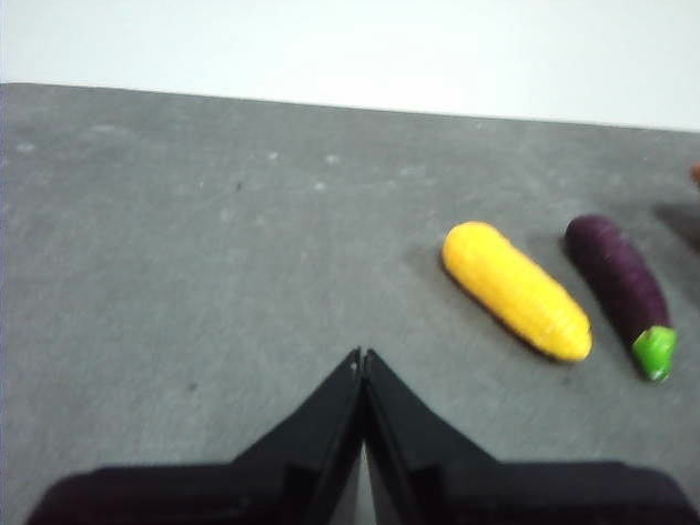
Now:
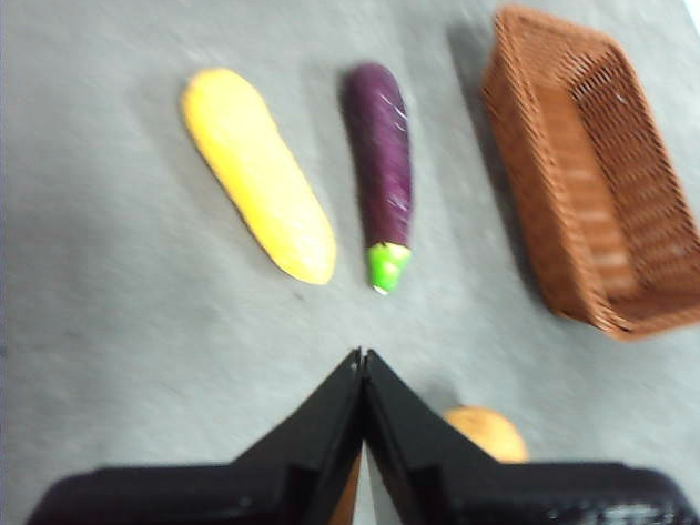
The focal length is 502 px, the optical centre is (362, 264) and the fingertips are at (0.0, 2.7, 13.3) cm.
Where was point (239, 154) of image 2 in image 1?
[488, 264]
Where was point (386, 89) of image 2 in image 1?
[605, 224]
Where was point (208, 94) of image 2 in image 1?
[459, 235]
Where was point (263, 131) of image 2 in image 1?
[505, 249]
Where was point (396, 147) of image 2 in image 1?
[630, 256]
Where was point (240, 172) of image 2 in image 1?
[490, 276]
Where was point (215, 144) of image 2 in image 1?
[468, 263]
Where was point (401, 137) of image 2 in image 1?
[631, 250]
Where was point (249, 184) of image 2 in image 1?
[499, 282]
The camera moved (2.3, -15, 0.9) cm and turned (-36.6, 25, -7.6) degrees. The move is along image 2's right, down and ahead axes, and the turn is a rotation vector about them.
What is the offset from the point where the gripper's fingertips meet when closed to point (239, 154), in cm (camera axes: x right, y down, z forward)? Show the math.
Same point in image 1: (488, 264)
Lens distortion: small
Without the rotation = (488, 264) rotated by (36.6, -25, 7.6) degrees = (285, -105)
Parallax in y = -105 - 154 = -259 px
Pixels from centre = -105 - 264 = -369 px
Depth = (focal length * move down - pixels from centre * move ahead) / parallax = (502 * (-15) - (-369) * 0.9) / (-259) = (-7530 - (-332.1)) / (-259) = -7197.9 / (-259) = 27.8 cm
Right of the camera = (x - centre x) * depth / focal length = (239 - 362) * 27.8 / 502 = -6.8 cm
Down from the camera = (y - centre y) * depth / focal length = (154 - 264) * 27.8 / 502 = -6.1 cm
From the fingertips = (right, down, depth) - fingertips = (-6.8, -6.1, 27.8) - (0.0, 2.7, 13.3) = (-6.8, -8.8, 14.5) cm
Between the fingers? no
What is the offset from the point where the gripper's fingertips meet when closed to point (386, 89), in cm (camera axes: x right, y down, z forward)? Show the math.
Same point in image 1: (605, 224)
Lens distortion: small
Without the rotation = (605, 224) rotated by (36.6, -25, 7.6) degrees = (421, -119)
Parallax in y = -119 - 89 = -208 px
Pixels from centre = -119 - 264 = -383 px
Depth = (focal length * move down - pixels from centre * move ahead) / parallax = (502 * (-15) - (-383) * 0.9) / (-208) = (-7530 - (-344.7)) / (-208) = -7185.3 / (-208) = 34.5 cm
Right of the camera = (x - centre x) * depth / focal length = (386 - 362) * 34.5 / 502 = 1.6 cm
Down from the camera = (y - centre y) * depth / focal length = (89 - 264) * 34.5 / 502 = -12.0 cm
From the fingertips = (right, down, depth) - fingertips = (1.6, -12.0, 34.5) - (0.0, 2.7, 13.3) = (1.6, -14.7, 21.2) cm
Between the fingers? no
